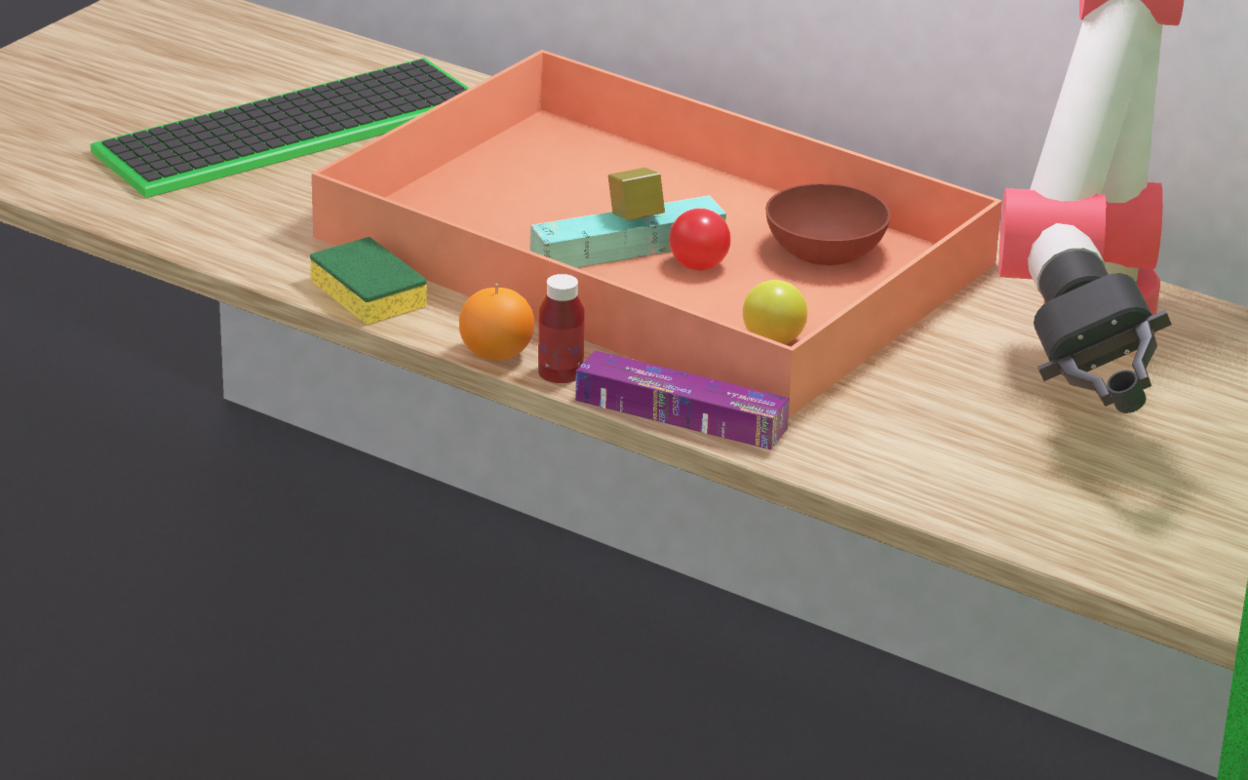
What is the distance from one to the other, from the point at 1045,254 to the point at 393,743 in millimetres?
1081

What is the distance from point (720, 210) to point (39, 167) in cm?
75.6

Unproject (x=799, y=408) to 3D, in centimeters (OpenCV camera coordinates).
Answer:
(17.0, 1.7, 304.4)

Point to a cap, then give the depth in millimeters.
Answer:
(1126, 391), 2877 millimeters

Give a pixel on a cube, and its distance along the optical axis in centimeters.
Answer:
(636, 193), 326.3 centimeters

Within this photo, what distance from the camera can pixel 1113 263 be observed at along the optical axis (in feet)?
10.433

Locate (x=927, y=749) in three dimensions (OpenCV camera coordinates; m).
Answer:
(0.357, 0.422, 3.693)

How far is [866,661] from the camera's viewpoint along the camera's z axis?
3.842m

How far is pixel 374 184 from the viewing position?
3.378 metres

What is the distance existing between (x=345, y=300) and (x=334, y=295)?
0.022 meters

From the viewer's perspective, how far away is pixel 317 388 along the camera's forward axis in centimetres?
422.9

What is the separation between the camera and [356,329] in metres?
3.163

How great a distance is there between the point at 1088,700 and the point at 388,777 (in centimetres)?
83.0

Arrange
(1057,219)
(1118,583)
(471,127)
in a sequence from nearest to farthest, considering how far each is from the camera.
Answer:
(1118,583), (1057,219), (471,127)

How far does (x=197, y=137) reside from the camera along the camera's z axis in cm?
348.8

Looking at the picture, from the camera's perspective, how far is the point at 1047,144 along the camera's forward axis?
309.2 cm

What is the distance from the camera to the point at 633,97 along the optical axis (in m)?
3.510

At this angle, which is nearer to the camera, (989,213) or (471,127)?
(989,213)

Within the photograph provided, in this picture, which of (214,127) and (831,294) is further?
(214,127)
